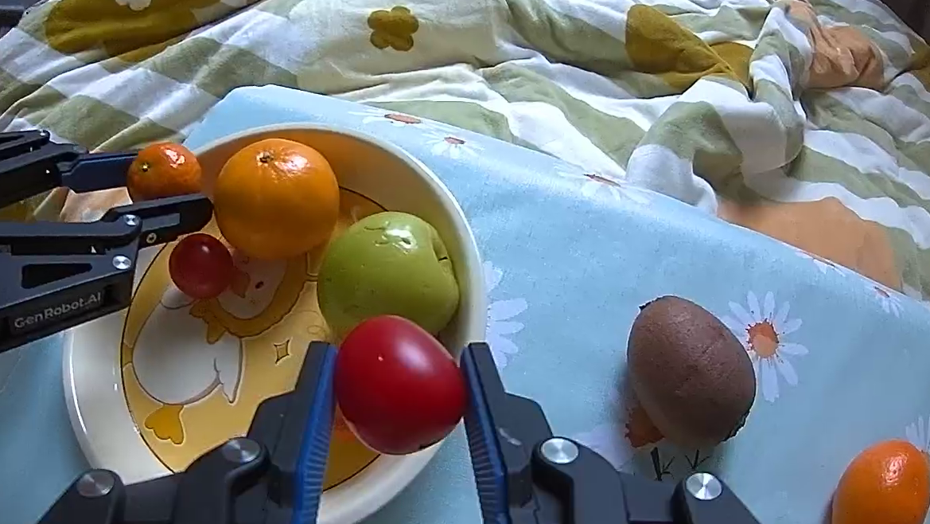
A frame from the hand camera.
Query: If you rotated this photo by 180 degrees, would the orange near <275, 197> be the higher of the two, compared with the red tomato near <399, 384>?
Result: no
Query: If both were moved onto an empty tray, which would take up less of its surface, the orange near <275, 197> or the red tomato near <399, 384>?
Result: the red tomato
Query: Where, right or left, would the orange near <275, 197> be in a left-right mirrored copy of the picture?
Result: right
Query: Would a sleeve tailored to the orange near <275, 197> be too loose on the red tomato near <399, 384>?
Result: yes
